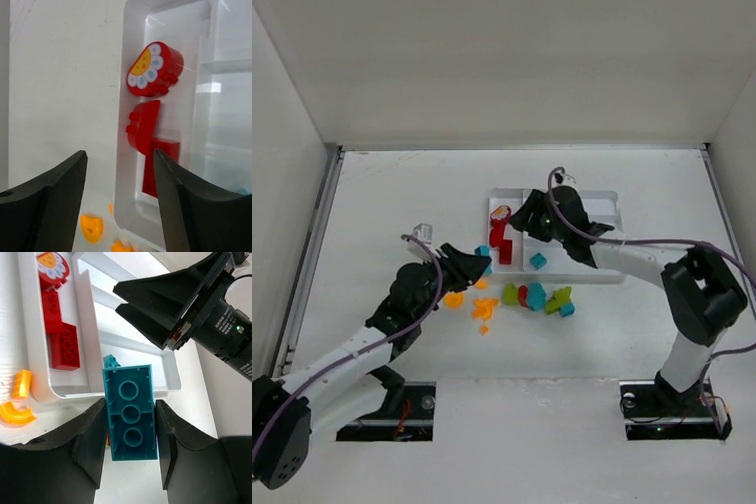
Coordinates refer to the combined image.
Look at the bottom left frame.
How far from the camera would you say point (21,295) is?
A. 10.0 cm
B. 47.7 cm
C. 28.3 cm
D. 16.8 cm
C
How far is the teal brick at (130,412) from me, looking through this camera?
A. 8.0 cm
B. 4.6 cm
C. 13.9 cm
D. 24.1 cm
C
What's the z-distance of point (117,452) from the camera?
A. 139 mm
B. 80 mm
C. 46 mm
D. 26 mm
A
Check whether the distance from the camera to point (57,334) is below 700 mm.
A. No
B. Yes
B
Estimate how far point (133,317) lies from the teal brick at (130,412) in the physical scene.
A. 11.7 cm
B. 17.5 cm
B
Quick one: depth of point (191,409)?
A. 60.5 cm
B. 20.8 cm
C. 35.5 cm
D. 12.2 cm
A
